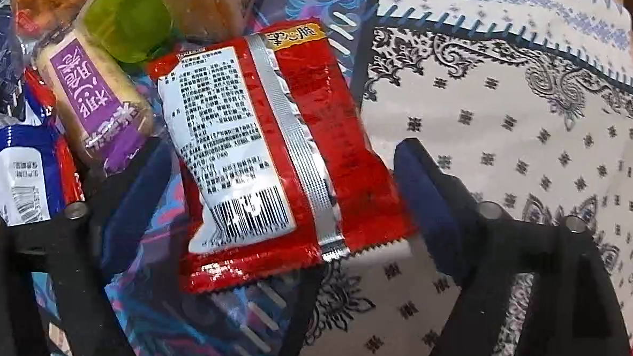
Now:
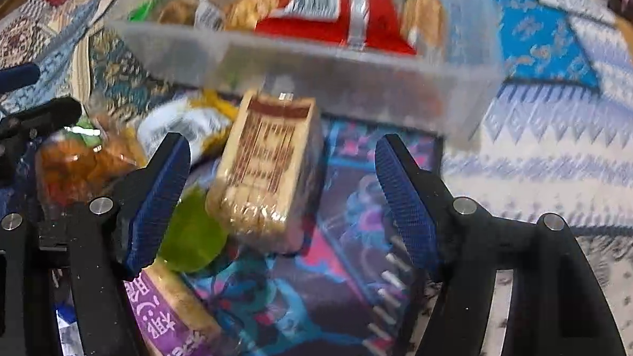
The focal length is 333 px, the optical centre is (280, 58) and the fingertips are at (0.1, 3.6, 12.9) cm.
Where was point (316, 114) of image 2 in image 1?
out of view
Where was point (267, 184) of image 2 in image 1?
out of view
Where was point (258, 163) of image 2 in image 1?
out of view
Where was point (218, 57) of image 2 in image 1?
out of view
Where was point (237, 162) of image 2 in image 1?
out of view
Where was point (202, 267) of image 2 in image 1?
[141, 58]
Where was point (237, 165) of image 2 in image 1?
out of view
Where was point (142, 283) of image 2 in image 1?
[85, 69]
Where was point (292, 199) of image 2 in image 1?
out of view
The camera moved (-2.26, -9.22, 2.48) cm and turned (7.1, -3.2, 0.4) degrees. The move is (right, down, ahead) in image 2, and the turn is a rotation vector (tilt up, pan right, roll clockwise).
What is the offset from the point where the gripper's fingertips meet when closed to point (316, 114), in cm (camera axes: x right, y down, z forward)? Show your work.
Same point in image 1: out of view, so can't triangulate
Estimated depth ≈ 16.8 cm
Right of the camera = (x − centre x) × depth ÷ focal length = (316 − 280) × 16.8 ÷ 333 = 1.8 cm
Down from the camera = (y − centre y) × depth ÷ focal length = (114 − 58) × 16.8 ÷ 333 = 2.8 cm
From the fingertips = (right, down, depth) − fingertips = (1.8, 2.8, 16.8) − (0.1, 3.6, 12.9) = (1.7, -0.8, 3.9) cm
If I closed now, would that point be between the fingertips? no
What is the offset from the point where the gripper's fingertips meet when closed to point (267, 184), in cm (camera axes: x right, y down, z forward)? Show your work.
Same point in image 1: out of view, so can't triangulate
Estimated depth ≈ 13.9 cm
Right of the camera ≈ -0.6 cm
Down from the camera ≈ 5.5 cm
From the fingertips = (right, down, depth) − fingertips = (-0.6, 5.5, 13.9) − (0.1, 3.6, 12.9) = (-0.7, 1.9, 1.0) cm
If I closed now, would that point be between the fingertips? no
